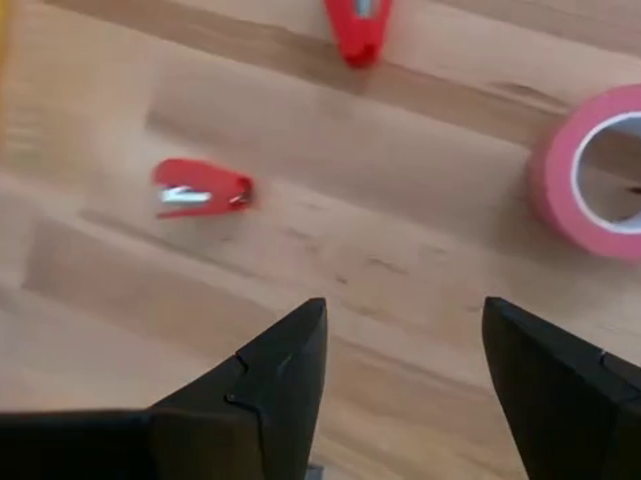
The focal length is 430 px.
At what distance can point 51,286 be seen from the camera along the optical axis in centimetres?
22.5

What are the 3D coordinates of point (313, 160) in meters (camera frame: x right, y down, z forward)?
(-0.002, -0.034, 0.187)

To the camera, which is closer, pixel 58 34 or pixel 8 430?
pixel 8 430

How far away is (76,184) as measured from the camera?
0.710 ft

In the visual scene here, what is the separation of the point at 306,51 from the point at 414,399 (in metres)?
0.156

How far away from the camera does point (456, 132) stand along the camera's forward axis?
6.73 inches

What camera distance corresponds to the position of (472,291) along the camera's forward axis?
175 mm

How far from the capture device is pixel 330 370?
193mm

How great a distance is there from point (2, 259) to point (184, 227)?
3.92 inches

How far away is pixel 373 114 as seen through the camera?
0.586 ft

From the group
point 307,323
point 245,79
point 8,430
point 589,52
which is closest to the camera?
point 8,430

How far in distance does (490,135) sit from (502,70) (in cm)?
2.6

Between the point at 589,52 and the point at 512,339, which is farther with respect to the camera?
the point at 589,52

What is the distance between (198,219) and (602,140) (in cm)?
17.3

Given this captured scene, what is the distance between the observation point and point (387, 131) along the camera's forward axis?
0.178 meters

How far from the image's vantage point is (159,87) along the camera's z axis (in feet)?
0.661

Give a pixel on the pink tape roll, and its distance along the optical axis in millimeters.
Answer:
(632, 167), 155 millimeters

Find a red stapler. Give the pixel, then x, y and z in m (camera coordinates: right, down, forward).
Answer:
[202,190], at (-0.049, -0.021, 0.191)

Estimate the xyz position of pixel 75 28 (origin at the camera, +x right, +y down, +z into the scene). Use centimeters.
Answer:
(-11.0, -9.6, 20.9)
